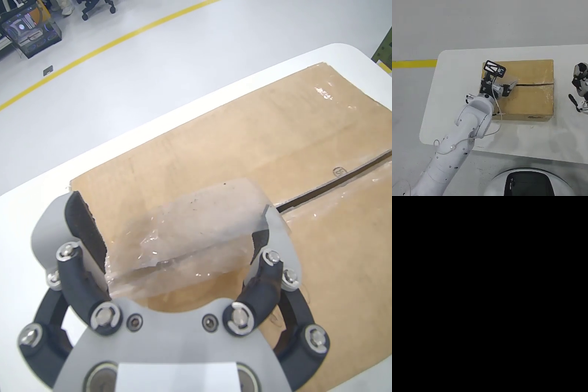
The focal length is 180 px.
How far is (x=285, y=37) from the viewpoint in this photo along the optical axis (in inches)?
52.40

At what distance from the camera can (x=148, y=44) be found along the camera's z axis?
1.451 metres

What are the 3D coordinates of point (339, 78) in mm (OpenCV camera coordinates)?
(151, -123, 189)

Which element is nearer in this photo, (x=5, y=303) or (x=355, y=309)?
(x=355, y=309)

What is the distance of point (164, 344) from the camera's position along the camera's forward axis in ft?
0.174

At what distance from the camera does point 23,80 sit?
4.943ft

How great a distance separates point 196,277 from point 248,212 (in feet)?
0.195

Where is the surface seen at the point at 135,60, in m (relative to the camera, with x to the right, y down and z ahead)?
(-0.499, -1.135, 1.402)

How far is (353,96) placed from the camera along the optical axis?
0.178 metres

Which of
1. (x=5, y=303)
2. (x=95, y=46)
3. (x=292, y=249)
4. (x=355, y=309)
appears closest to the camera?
(x=292, y=249)

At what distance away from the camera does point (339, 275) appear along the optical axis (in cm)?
13.3

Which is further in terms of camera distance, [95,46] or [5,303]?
[95,46]

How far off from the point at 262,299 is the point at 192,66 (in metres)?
1.600

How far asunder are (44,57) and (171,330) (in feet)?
8.784

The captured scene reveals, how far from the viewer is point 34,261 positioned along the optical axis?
0.317m

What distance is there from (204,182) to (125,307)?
0.399ft

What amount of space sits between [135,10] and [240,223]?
256.1 centimetres

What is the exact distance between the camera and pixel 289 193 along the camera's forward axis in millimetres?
151

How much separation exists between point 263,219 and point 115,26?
7.990 ft

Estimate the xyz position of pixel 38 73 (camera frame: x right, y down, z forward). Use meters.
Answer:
(-1.568, -1.235, 1.510)

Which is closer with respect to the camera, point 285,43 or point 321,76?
point 321,76

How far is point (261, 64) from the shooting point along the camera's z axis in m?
1.259

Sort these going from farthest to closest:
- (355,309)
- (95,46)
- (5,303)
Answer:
(95,46) > (5,303) > (355,309)
